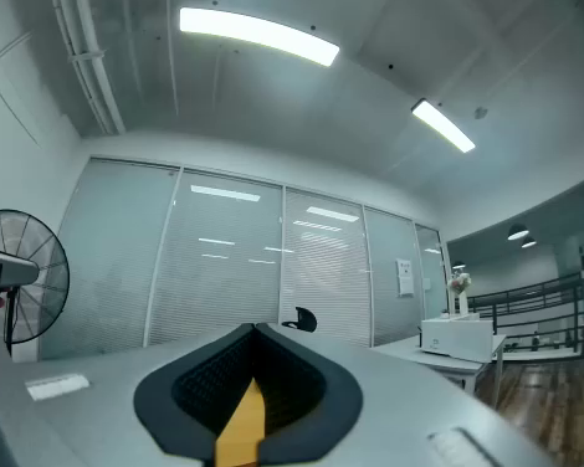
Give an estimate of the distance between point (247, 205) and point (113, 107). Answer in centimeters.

167.6 centimeters

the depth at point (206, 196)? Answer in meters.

1.583 meters

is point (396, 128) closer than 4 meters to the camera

yes

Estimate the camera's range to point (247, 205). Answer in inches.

67.6 inches

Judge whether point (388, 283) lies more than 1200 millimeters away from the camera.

yes

